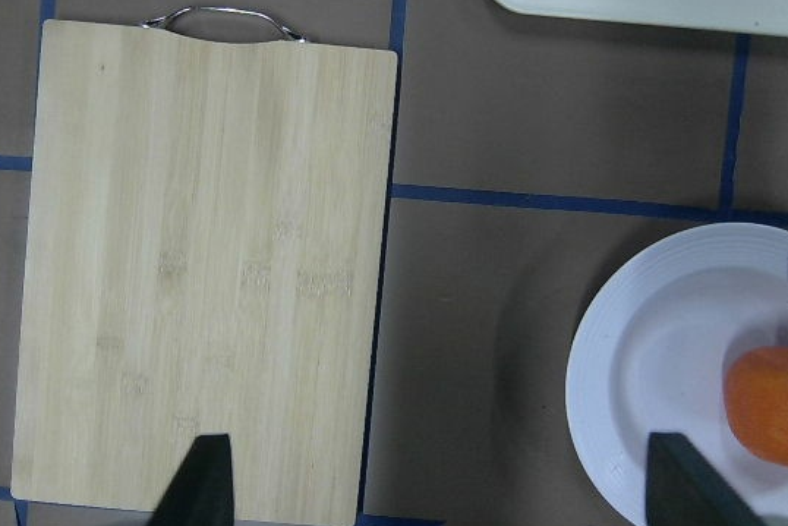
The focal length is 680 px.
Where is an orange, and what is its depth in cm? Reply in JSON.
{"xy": [784, 391], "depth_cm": 42.9}
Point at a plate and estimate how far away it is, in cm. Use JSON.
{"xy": [700, 299], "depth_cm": 47.4}
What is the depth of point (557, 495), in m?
0.492
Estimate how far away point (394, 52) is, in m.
0.469
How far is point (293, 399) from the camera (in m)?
0.477
